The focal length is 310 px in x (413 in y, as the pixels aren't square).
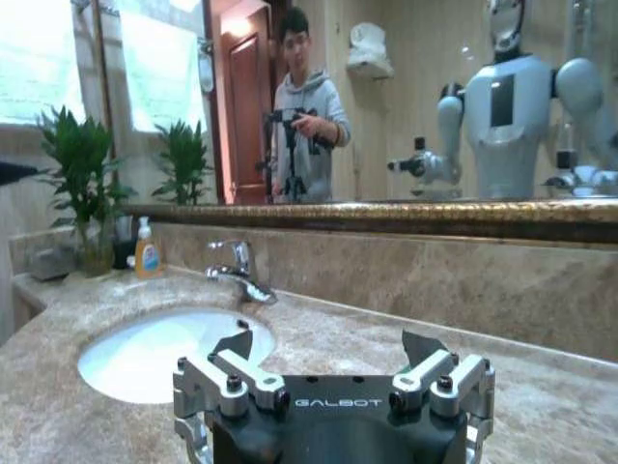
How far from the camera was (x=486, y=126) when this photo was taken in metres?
1.109

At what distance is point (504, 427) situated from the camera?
0.369 metres

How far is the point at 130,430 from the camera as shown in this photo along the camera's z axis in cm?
40.2

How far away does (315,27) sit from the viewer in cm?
200.2

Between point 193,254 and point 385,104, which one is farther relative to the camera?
point 385,104

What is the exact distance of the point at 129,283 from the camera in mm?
1040

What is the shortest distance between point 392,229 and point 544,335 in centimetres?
27.9

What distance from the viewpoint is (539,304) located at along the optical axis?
0.490m

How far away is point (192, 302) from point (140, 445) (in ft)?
1.651

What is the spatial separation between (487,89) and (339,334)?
921mm

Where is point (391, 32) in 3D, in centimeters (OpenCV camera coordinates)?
(64.9, -122.9, 247.8)

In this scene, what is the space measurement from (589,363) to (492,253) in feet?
0.552

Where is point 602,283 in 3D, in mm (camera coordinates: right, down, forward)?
(414, 48, 439)

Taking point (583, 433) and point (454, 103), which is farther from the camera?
point (454, 103)

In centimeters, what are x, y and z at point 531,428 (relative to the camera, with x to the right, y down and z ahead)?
(25.9, 16.6, 36.2)

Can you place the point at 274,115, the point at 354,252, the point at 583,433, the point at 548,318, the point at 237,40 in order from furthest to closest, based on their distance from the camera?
the point at 237,40 > the point at 274,115 > the point at 354,252 > the point at 548,318 > the point at 583,433

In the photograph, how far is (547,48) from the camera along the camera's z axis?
1.800 meters

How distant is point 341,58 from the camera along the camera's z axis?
2.087 metres

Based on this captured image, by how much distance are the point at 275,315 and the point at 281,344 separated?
0.130 m

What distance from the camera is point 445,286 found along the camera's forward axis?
57.8 centimetres

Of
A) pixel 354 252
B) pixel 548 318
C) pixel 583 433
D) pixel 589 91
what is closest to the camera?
pixel 583 433

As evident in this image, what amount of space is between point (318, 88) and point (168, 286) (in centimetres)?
102.6
